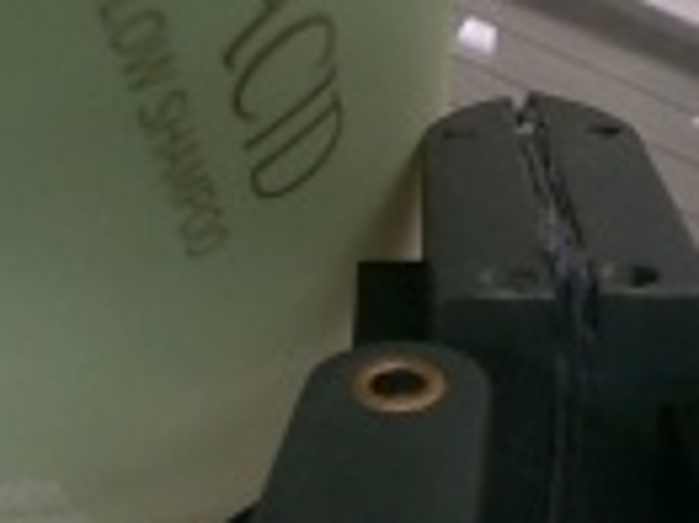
Query: In the actual world, pixel (557, 360) is how far from pixel (520, 429)?
Result: ~0.5 centimetres
Query: How far does pixel (530, 66) lie from the point of view of this shot?
Result: ~21.5 centimetres
Query: Which would the camera see as farther away: pixel (557, 360) or pixel (669, 141)?
Result: pixel (669, 141)
Query: Any idea how far pixel (530, 66) is from pixel (344, 466)?
Result: ~16.1 centimetres
Query: If I'm looking through this camera, how far away is pixel (520, 429)?
Result: ~8.0 centimetres
